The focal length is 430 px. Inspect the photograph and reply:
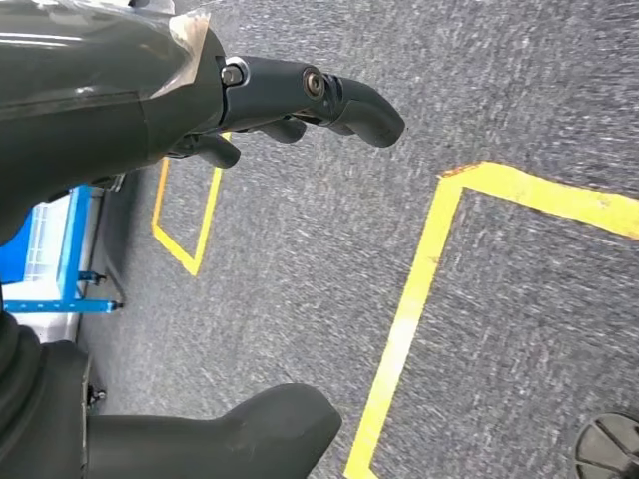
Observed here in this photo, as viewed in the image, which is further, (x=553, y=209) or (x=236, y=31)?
(x=236, y=31)

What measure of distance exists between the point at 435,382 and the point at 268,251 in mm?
386

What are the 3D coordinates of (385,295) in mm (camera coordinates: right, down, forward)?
(91, 78, 608)

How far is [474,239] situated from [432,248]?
5.6 centimetres

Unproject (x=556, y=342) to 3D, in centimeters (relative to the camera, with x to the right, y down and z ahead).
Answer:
(23.8, 10.4, 45.2)

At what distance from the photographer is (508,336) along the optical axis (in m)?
0.487

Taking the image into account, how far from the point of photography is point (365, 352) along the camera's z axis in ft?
2.063

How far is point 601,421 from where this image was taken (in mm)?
413

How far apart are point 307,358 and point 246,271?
228 millimetres

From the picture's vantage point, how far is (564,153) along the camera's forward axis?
1.490ft

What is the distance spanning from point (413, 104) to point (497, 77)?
0.362 ft

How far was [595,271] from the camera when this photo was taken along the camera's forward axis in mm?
431

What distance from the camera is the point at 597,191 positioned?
43.3cm

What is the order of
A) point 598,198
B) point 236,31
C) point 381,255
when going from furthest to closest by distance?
point 236,31 > point 381,255 > point 598,198

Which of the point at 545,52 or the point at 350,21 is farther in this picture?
the point at 350,21

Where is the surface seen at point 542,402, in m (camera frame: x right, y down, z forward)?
(0.229, 0.168, 0.459)

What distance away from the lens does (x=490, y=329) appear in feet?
1.646

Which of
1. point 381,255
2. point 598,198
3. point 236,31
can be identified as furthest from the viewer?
point 236,31

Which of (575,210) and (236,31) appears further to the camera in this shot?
(236,31)

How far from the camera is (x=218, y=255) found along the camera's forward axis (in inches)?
36.85

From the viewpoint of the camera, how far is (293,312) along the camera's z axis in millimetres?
749

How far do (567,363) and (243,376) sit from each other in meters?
0.585

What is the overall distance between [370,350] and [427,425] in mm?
122
